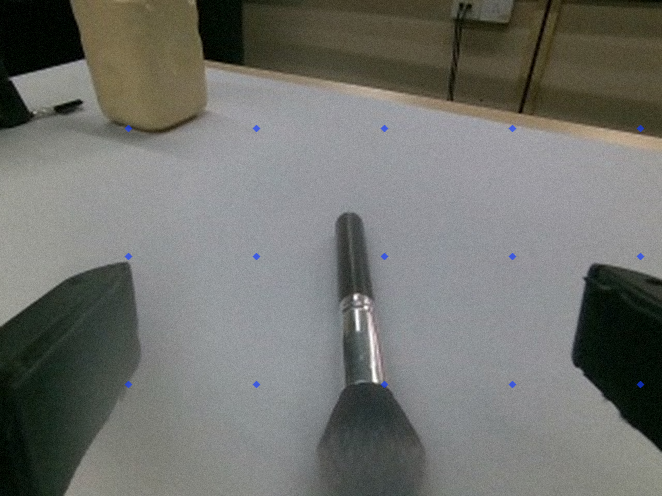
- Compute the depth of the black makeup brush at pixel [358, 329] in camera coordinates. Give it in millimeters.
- About 190 mm.
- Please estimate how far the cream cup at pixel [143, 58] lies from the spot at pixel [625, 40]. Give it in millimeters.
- It comes to 1353 mm.
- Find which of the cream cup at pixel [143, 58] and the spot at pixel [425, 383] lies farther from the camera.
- The cream cup at pixel [143, 58].
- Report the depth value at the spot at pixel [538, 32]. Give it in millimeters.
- Looks like 1306 mm.
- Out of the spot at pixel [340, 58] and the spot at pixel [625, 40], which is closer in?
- The spot at pixel [625, 40] is in front.
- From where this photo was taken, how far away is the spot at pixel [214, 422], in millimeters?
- Roughly 169 mm.
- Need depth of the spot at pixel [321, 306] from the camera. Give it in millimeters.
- Maybe 222 mm.
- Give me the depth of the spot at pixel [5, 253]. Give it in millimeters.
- Around 251 mm.
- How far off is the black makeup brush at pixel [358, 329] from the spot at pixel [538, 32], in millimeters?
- Approximately 1420 mm.
